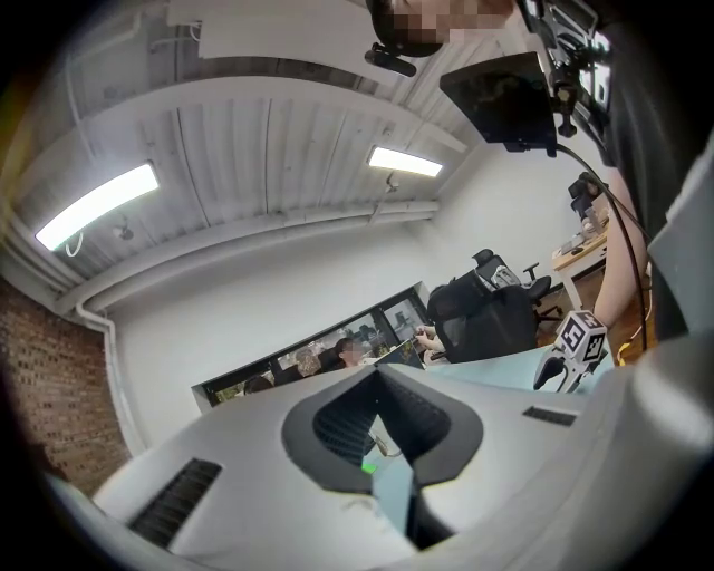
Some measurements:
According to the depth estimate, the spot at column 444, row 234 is two hundred seventy-eight centimetres from the camera.
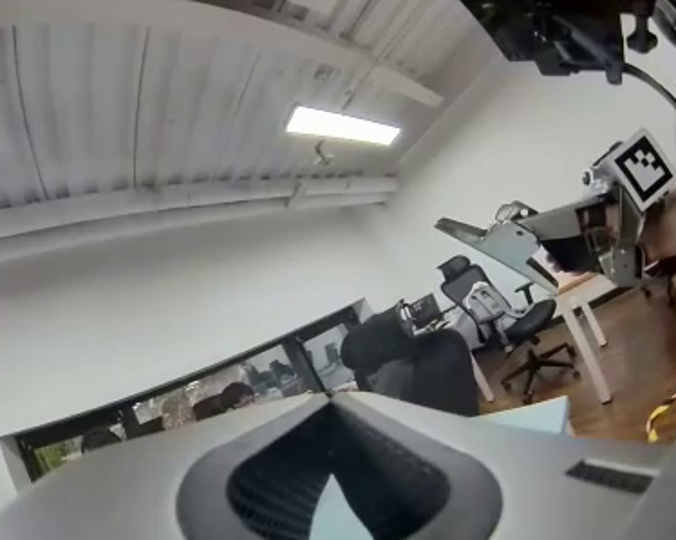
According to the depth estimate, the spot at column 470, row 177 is two hundred sixty-nine centimetres from the camera.
